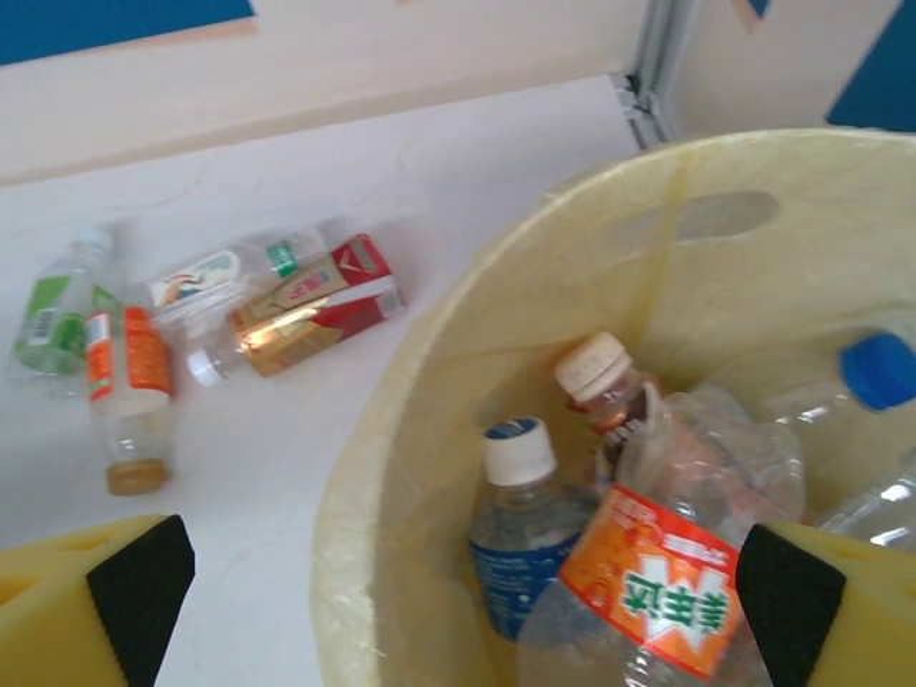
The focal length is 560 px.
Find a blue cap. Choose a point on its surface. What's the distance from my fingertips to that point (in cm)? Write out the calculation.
Where the fingertips would meet: pixel (463, 544), depth ~ 9.4 cm
Blue cap: pixel (879, 364), depth ~ 23.0 cm
Forward = object depth - fingertip depth = 23.0 - 9.4 = 13.6 cm
Right of the fingertips ~ 17.4 cm
Down from the fingertips ~ -2.5 cm
Straight-line distance = sqrt(forward**2 + right**2 + down**2) = sqrt(13.6**2 + 17.4**2 + (-2.5)**2) = 22.2 cm
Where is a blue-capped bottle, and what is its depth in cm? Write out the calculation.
Pixel: (533, 515)
Opposite edges: (514, 639), (546, 433)
Span in the image = sqrt((546 - 514)**2 + (639 - 433)**2) = 208 px
Real span ~ 9.0 cm
Distance from the camera = focal length * real span / span in the image = 560 * 9.0 / 208 = 24.2 cm
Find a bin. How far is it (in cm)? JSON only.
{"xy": [710, 249], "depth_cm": 22.9}
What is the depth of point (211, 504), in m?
0.449
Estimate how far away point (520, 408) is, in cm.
26.5
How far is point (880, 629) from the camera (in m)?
0.064
